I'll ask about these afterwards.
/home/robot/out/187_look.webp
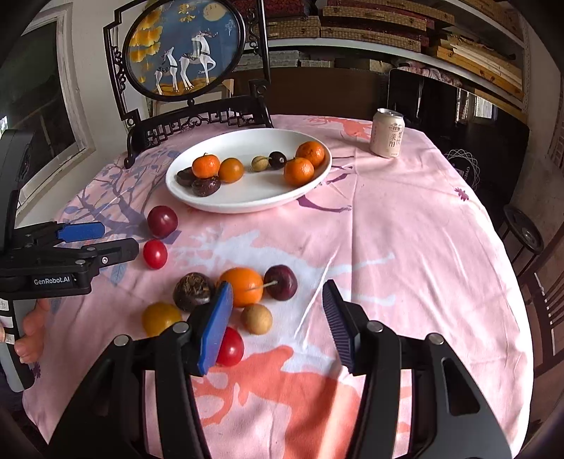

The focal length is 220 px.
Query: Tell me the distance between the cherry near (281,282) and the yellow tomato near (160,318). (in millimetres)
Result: roughly 105 mm
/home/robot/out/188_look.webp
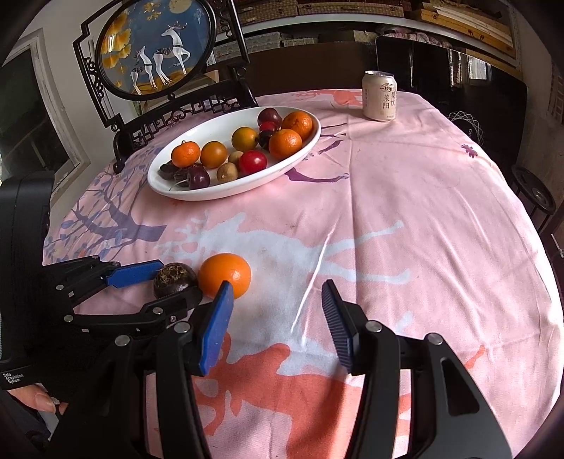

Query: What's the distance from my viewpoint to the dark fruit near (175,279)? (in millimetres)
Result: roughly 154 mm
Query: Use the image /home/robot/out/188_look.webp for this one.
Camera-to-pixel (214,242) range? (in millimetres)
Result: roughly 201 mm
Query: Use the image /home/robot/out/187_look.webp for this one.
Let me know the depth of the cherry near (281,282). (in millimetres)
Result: roughly 171 mm
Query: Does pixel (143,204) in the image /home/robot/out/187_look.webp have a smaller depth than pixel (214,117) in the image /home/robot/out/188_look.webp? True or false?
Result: true
